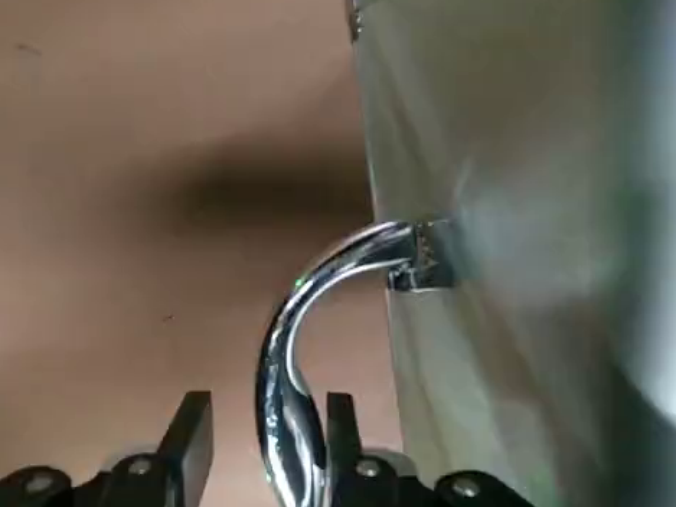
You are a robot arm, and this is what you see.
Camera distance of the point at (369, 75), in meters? 0.200
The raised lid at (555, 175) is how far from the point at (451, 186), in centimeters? 4.5
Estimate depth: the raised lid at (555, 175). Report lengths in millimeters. 109
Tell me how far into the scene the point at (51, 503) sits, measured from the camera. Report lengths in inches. 3.9
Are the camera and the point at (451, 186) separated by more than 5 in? yes
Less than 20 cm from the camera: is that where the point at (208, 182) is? no
